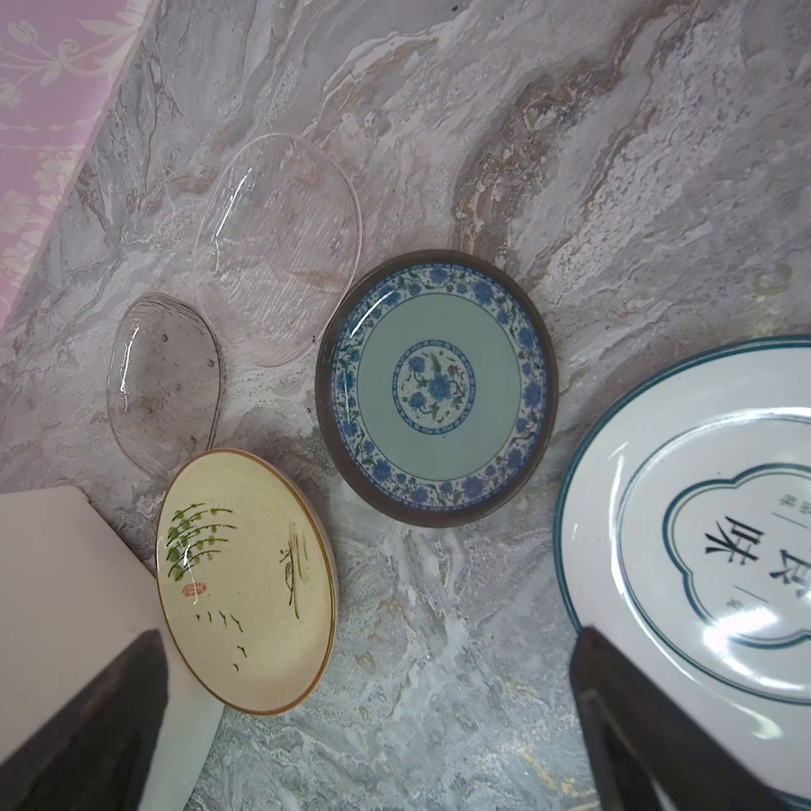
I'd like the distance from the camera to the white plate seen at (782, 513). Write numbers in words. Twenty centimetres
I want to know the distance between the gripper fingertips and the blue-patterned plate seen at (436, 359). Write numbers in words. Twenty centimetres
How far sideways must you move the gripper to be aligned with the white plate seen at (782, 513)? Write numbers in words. Nineteen centimetres right
